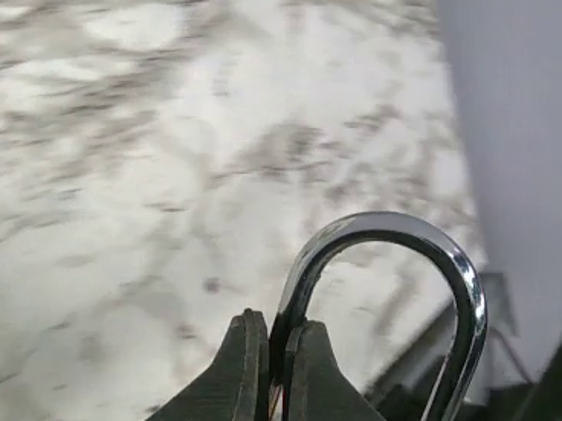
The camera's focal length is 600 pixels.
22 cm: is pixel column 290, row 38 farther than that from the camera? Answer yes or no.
Yes.
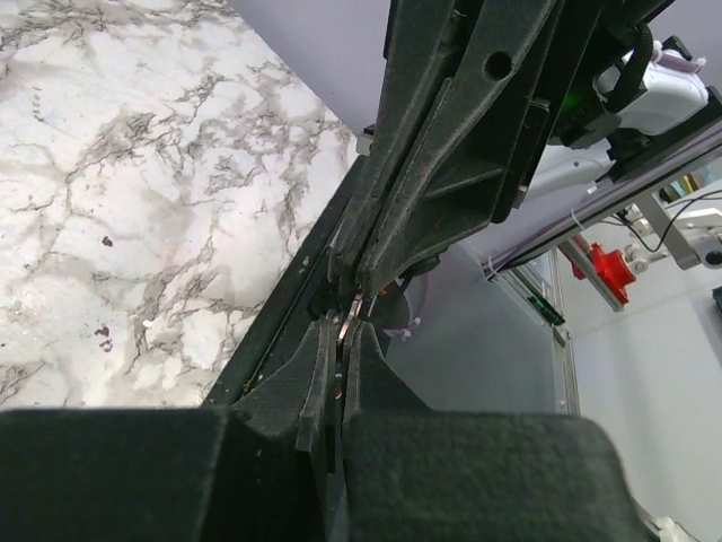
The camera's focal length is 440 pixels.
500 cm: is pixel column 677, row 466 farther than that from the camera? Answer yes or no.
No.
